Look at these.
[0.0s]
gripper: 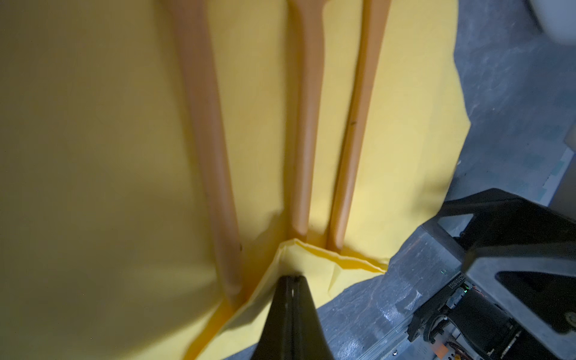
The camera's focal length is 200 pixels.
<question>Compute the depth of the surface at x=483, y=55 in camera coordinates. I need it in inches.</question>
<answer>4.4 inches</answer>
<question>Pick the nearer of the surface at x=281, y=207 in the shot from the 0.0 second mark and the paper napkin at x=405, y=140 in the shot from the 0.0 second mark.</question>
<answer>the surface at x=281, y=207 in the shot from the 0.0 second mark</answer>
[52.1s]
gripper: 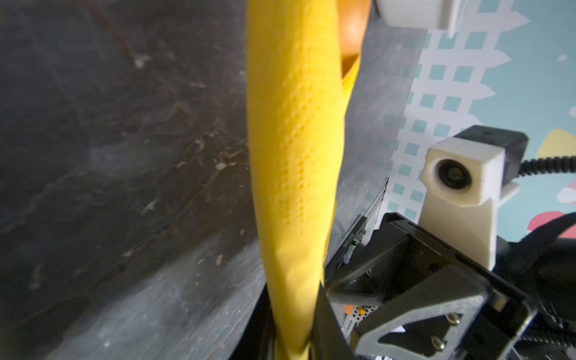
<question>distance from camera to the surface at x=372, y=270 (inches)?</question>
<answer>6.3 inches</answer>
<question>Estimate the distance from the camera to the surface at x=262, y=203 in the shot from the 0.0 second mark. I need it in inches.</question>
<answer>2.9 inches</answer>
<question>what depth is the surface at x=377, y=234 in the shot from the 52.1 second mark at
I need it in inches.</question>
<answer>6.3 inches</answer>
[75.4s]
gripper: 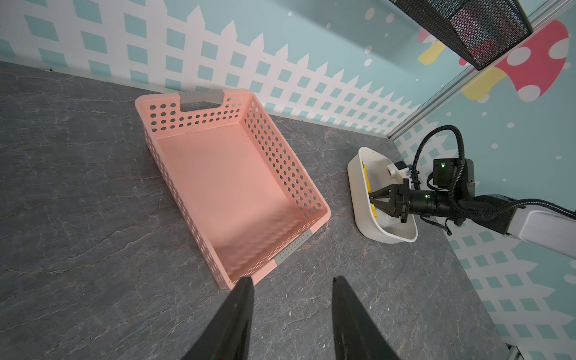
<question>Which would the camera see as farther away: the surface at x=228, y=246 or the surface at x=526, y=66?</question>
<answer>the surface at x=526, y=66</answer>
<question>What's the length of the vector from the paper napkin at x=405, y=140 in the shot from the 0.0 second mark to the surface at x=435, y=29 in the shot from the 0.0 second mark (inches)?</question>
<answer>1.7 inches</answer>
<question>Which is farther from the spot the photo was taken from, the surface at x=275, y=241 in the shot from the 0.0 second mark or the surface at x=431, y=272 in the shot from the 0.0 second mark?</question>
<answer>the surface at x=431, y=272 in the shot from the 0.0 second mark</answer>
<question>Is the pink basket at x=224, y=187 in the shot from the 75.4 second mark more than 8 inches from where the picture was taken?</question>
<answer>yes</answer>
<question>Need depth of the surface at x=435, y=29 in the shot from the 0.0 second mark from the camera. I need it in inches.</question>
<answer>3.2 inches</answer>
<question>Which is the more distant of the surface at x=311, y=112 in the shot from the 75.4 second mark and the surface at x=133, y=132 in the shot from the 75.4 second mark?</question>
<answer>the surface at x=311, y=112 in the shot from the 75.4 second mark</answer>
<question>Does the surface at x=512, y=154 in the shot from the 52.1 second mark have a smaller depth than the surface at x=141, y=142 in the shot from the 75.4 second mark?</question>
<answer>yes</answer>
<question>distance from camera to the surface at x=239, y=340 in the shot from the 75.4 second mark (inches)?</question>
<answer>2.9 inches</answer>
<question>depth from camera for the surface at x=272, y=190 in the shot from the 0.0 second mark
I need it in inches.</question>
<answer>2.9 inches</answer>
